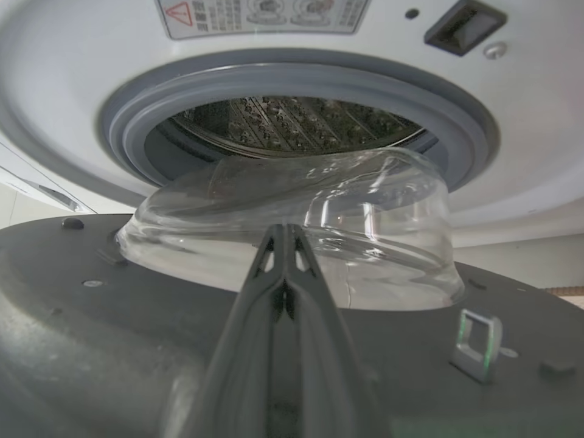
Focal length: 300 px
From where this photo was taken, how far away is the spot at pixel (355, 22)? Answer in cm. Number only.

13

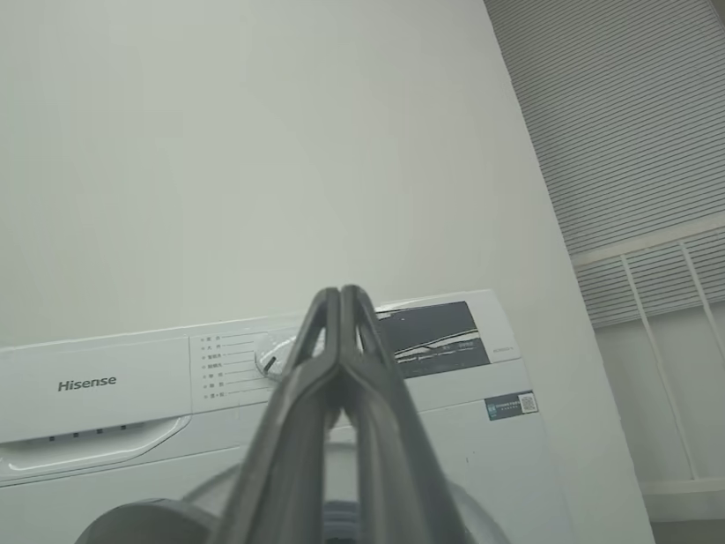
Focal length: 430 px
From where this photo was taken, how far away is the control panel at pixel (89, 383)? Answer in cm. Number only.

43

